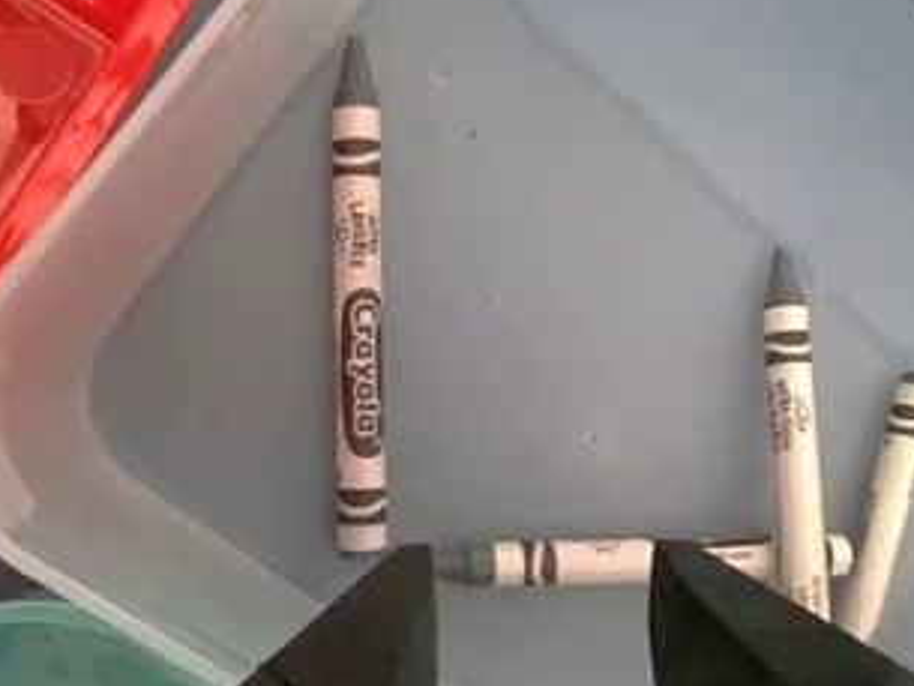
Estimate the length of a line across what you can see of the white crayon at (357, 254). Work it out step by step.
True size ≈ 8.9 cm
Opposite edges: (354, 37), (363, 555)
Size in pixels = √((363 - 354)² + (555 - 37)²) = 518 px
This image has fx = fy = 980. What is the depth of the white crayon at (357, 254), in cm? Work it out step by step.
Depth = focal length × true size / size in pixels = 980 × 8.9 / 518 = 16.8 cm
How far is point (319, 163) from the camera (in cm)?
17.0
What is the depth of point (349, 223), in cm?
16.6
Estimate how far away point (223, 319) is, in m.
0.17
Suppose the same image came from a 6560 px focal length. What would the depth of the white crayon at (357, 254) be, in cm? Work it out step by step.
Depth = focal length × true size / size in pixels = 6560 × 8.9 / 518 = 112.7 cm
